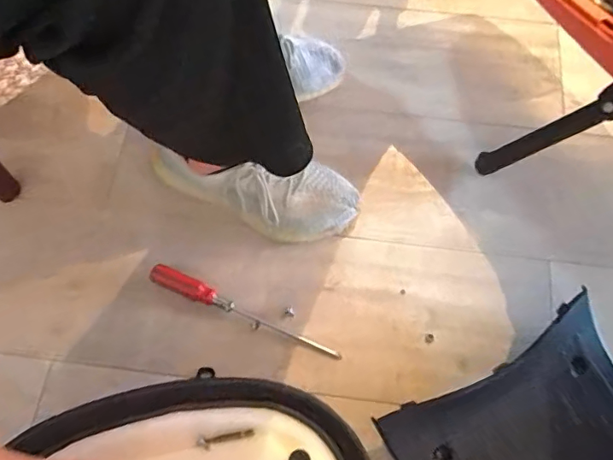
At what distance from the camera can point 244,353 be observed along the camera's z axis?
622mm

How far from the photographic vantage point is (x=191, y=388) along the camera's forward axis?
0.52m

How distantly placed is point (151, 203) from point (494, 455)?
0.52m

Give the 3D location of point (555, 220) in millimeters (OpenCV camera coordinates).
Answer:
(335, -13, 653)

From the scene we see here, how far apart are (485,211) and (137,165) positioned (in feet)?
1.60

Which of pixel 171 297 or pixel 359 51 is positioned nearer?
pixel 171 297

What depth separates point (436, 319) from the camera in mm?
621

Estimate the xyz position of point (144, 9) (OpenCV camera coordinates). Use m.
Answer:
(-0.148, -0.202, 0.453)

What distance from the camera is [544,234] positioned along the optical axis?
656mm

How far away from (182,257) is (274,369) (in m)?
0.19

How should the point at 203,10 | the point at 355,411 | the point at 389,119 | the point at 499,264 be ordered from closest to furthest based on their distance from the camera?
the point at 203,10
the point at 355,411
the point at 499,264
the point at 389,119

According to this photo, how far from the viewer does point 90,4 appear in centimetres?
44.0

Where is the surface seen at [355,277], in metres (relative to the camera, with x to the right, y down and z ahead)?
(0.065, 0.061, 0.645)

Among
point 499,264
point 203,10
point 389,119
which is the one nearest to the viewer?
point 203,10

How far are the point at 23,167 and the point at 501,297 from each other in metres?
0.68

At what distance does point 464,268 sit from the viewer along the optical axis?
64.7 centimetres

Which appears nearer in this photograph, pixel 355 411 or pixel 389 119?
pixel 355 411

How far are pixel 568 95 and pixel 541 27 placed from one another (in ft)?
0.41

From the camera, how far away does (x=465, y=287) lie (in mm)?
639

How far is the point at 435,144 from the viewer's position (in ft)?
2.33

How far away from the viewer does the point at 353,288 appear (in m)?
0.64

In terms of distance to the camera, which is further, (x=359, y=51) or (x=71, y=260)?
(x=359, y=51)

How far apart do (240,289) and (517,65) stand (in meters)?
0.54
